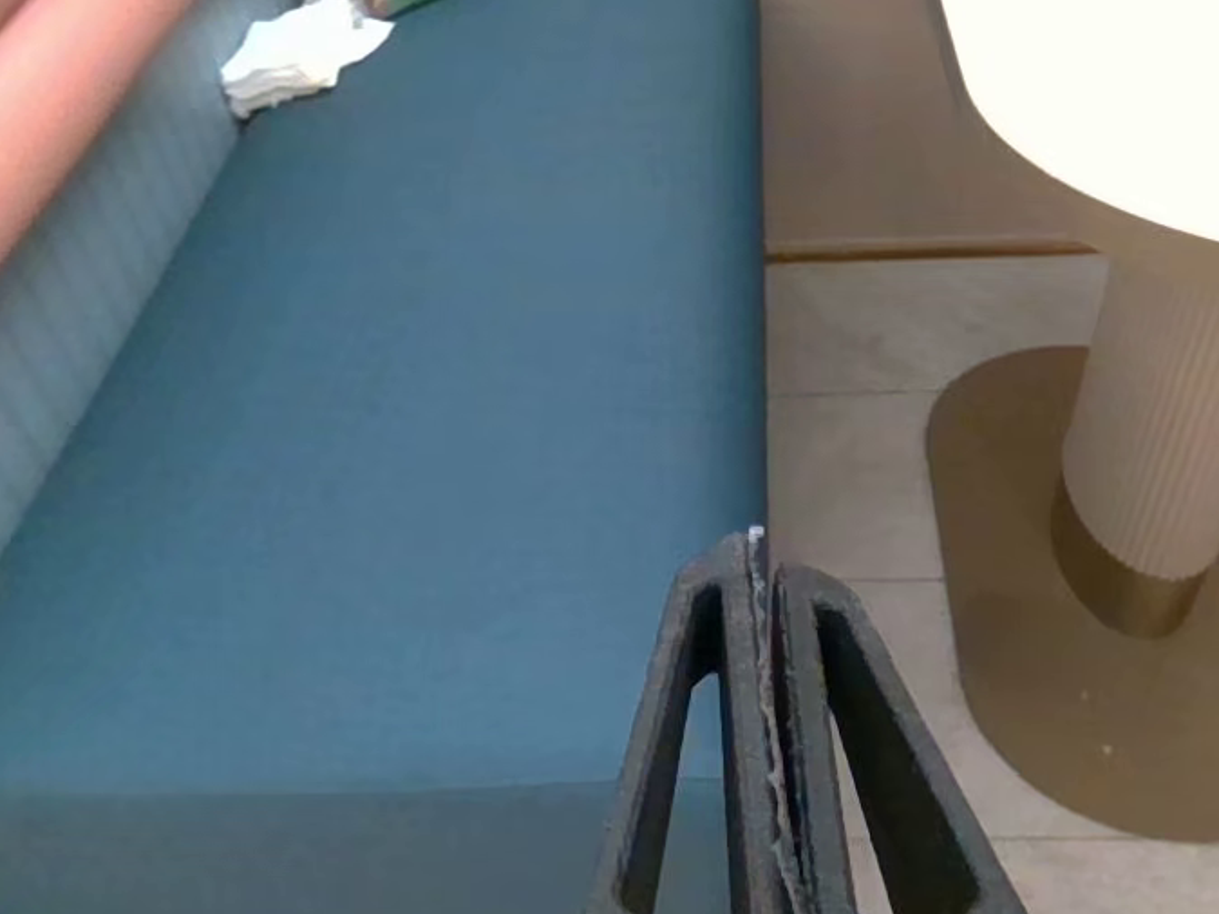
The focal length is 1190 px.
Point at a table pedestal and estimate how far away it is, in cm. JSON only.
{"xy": [1154, 657], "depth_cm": 114.4}
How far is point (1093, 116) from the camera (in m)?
0.45
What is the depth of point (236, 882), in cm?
70.7
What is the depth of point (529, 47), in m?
1.16
